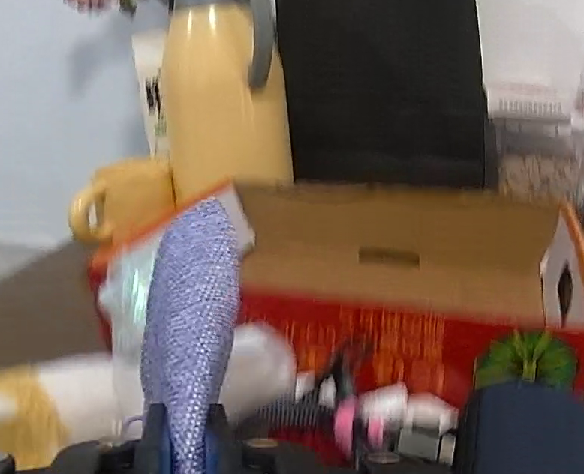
The z-distance from the camera to point (x=497, y=65) is 68.9 centimetres.
The camera sees point (x=203, y=32) at a depth of 55.7 centimetres.
Comparing point (x=302, y=406) and point (x=528, y=453), the smaller distance from the camera belongs to point (x=528, y=453).
